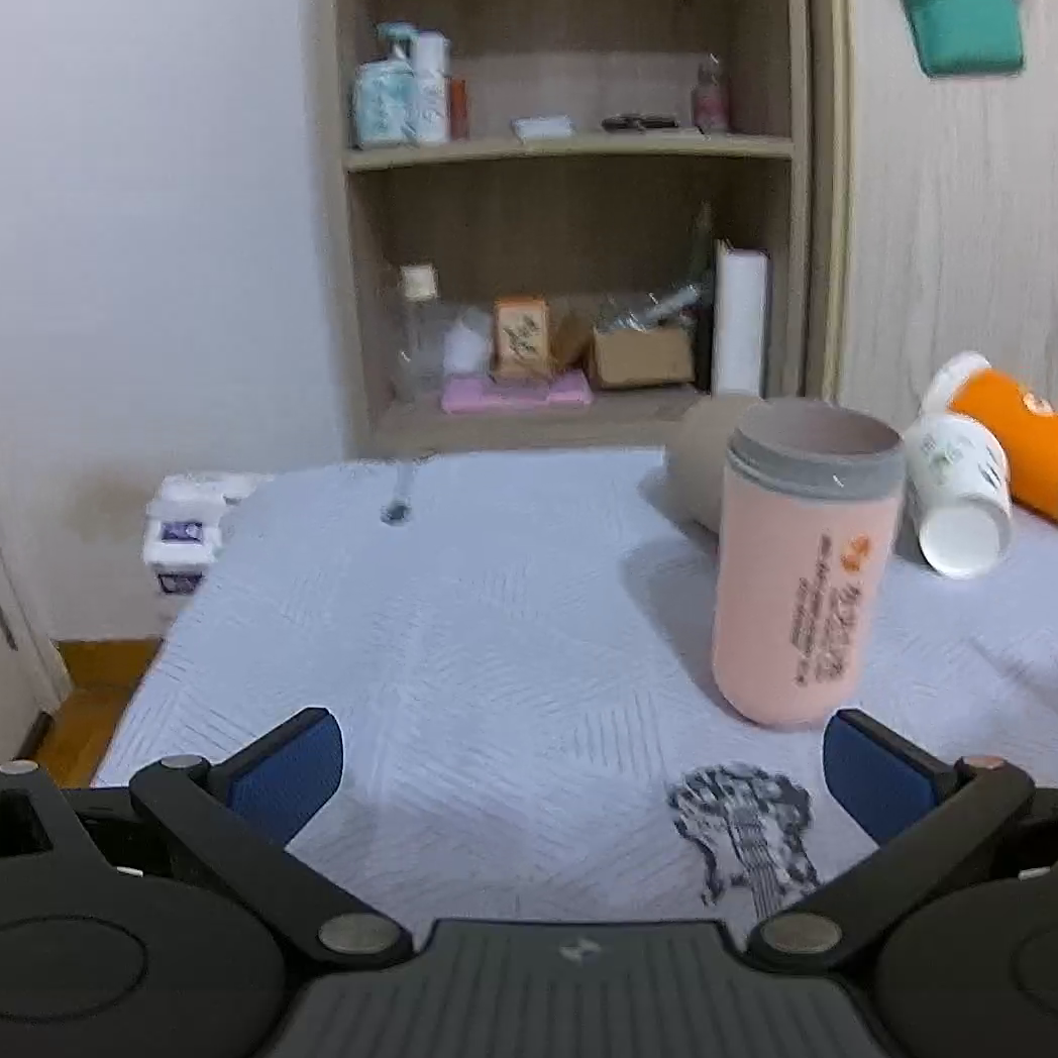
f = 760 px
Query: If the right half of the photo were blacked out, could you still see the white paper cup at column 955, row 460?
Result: no
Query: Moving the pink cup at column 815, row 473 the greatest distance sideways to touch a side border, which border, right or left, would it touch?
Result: left
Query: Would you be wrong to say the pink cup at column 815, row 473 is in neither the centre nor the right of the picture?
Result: yes
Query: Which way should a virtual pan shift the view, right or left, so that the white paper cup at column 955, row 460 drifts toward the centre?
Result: right
